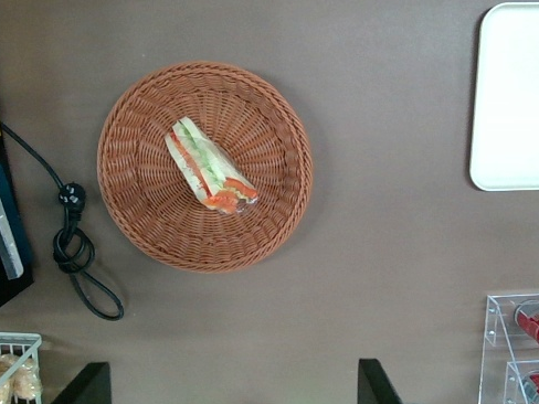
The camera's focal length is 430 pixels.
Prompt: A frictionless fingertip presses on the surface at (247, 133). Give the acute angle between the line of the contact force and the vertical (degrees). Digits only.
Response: 1

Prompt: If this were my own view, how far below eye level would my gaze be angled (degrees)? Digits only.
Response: 78

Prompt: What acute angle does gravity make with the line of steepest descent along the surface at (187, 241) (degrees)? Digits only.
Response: 46

